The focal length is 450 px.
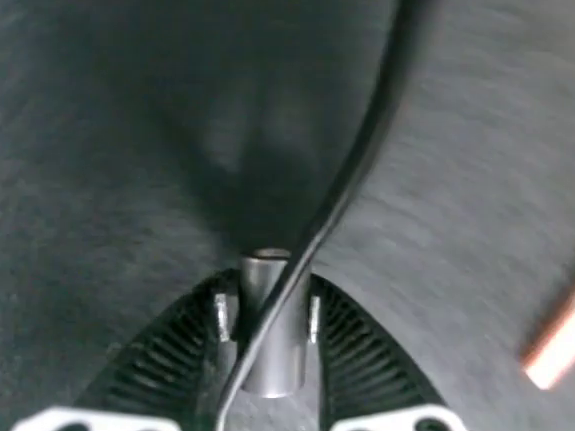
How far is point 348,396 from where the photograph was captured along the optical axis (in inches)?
3.38

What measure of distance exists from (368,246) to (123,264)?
7.5cm

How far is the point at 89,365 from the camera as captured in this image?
150 mm

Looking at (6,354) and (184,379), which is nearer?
(184,379)

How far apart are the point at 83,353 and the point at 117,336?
13 millimetres

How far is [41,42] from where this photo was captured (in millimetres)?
119

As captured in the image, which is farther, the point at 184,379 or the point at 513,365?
the point at 513,365

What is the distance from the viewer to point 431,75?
0.119 m

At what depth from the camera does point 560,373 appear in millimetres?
151

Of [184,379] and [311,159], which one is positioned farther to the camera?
[311,159]

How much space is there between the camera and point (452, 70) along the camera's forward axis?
0.387ft

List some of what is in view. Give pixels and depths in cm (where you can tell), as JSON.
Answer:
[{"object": "copper bolt", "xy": [564, 336], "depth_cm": 14.6}, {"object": "grey sleeve", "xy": [269, 327]}]

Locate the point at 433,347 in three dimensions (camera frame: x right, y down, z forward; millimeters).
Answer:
(48, 43, 147)

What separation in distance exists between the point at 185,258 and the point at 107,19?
0.068m

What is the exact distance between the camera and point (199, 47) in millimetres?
120

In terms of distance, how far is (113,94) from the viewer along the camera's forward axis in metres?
0.124

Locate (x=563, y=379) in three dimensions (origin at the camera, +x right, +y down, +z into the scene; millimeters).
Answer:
(94, 56, 152)

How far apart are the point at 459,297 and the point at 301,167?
0.065 metres
